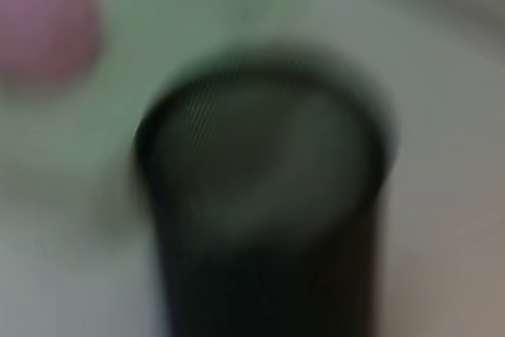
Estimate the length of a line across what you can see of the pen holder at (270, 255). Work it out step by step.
Physical size ≈ 7.0 cm
Edges: (155, 237), (379, 237)
Size in pixels = 379 - 155 = 224 px
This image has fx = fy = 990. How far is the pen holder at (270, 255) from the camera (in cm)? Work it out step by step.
Depth = focal length · physical size / size in pixels = 990 · 7.0 / 224 = 30.9 cm
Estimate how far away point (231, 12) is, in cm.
50.1
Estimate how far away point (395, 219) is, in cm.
41.6
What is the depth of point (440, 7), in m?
0.515
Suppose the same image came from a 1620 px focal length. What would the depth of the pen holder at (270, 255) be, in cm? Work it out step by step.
Depth = focal length · physical size / size in pixels = 1620 · 7.0 / 224 = 50.6 cm
